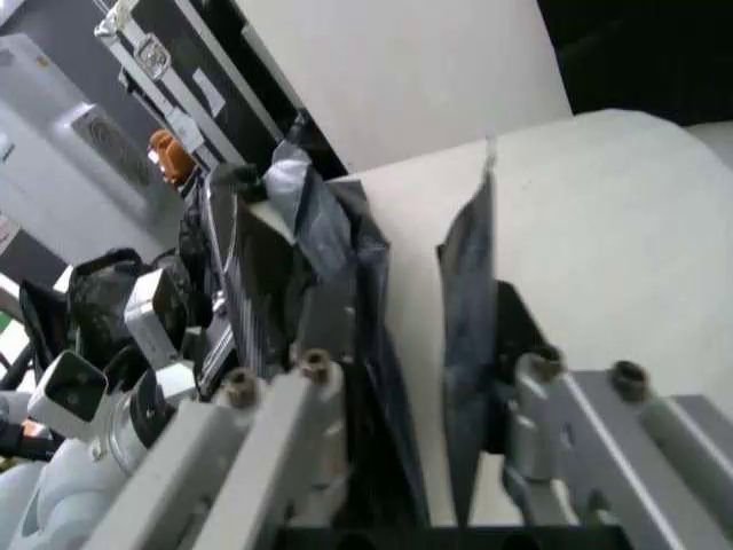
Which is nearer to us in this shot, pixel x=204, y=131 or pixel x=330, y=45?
Pixel x=330, y=45 is closest.

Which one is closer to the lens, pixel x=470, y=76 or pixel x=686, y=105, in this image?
Pixel x=686, y=105 is closer.

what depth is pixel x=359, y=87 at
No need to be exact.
The camera is 698 millimeters from pixel x=359, y=87.

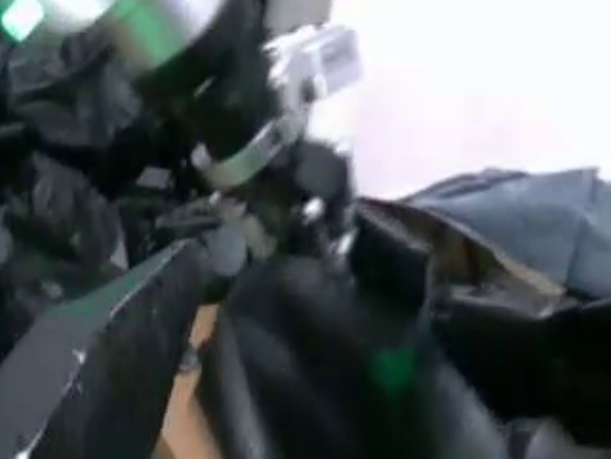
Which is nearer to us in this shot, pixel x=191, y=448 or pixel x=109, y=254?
Pixel x=191, y=448 is closest.

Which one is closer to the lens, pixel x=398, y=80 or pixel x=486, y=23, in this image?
Pixel x=486, y=23 is closer.

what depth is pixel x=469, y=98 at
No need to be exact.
The camera is 675 millimeters from pixel x=469, y=98.

